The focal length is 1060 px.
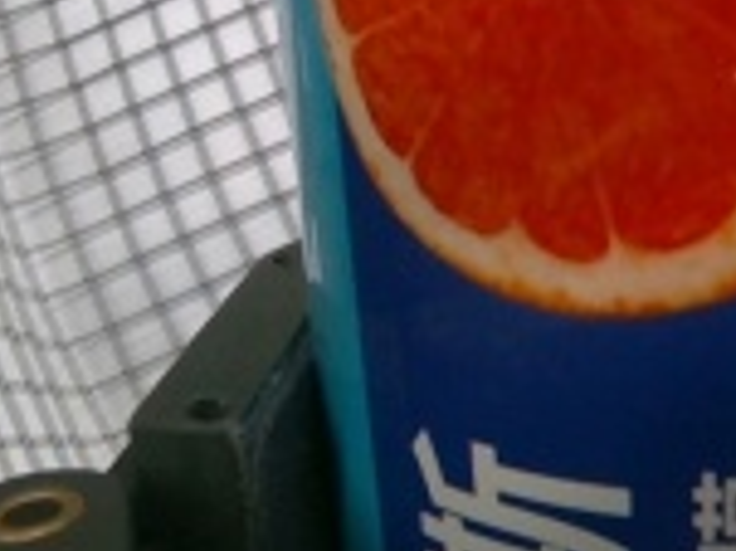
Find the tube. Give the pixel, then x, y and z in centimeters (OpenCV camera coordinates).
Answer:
(714,265), at (1.9, 0.0, 5.5)

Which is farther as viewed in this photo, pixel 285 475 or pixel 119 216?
pixel 119 216

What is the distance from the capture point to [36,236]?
29.5cm

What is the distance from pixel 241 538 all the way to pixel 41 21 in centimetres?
26.0

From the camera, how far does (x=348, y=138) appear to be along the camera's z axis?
0.212 ft

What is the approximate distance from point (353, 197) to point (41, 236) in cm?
24.3

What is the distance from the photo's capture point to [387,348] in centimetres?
6.8

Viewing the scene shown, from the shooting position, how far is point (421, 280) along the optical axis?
6.4cm

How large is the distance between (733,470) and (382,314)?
0.92 inches

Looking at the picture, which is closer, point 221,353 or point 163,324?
point 221,353

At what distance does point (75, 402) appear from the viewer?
278mm

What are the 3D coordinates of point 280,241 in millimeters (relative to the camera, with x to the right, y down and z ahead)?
(-21, -9, 283)

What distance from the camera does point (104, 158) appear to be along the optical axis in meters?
0.296

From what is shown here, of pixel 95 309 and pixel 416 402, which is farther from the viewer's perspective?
pixel 95 309

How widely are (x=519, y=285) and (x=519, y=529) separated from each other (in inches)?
0.62

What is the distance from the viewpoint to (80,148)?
297 millimetres

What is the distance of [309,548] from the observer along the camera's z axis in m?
0.081

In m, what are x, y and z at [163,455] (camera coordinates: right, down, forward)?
(-0.013, 0.012, 0.073)
